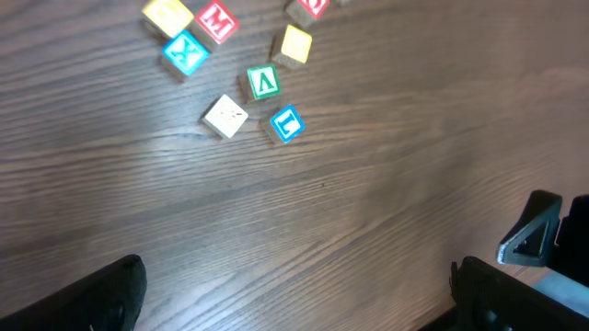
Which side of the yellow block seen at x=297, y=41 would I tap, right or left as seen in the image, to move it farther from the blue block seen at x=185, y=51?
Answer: left
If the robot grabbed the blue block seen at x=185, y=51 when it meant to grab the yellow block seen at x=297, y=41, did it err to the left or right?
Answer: left
